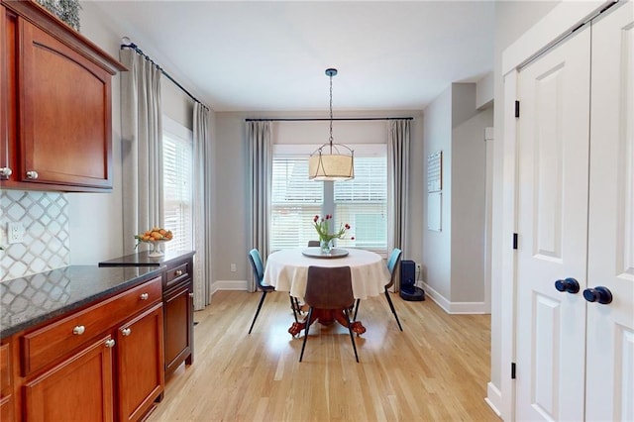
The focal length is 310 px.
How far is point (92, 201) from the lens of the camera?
7.24ft

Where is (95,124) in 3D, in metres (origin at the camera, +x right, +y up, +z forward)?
(-1.32, 0.52, 1.82)

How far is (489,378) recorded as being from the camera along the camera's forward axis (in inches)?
92.3

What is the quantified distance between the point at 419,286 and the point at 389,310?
1.03 metres

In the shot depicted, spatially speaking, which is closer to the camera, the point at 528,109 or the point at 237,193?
the point at 528,109

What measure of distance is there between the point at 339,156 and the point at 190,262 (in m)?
1.71

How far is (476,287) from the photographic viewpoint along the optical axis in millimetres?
3791

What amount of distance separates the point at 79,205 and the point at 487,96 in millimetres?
4007

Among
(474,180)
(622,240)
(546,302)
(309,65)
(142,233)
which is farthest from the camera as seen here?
(474,180)

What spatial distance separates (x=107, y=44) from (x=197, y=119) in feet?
4.91

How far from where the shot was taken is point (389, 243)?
4672mm

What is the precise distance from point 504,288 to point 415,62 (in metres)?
2.39

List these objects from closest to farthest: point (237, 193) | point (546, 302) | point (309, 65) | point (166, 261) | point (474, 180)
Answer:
point (546, 302) < point (166, 261) < point (309, 65) < point (474, 180) < point (237, 193)

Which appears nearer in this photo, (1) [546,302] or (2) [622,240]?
(2) [622,240]

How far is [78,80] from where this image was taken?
5.54 ft

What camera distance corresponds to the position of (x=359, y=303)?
383 cm

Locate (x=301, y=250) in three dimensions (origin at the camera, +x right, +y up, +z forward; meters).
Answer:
(-0.19, -0.47, 3.69)

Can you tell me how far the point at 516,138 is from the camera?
5.83 ft

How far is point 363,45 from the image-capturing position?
110 inches

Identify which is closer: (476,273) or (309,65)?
(309,65)

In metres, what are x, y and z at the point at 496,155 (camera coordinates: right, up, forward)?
(1.18, 0.37, 2.01)

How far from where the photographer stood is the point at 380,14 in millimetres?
2344

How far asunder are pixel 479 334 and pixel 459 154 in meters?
2.05
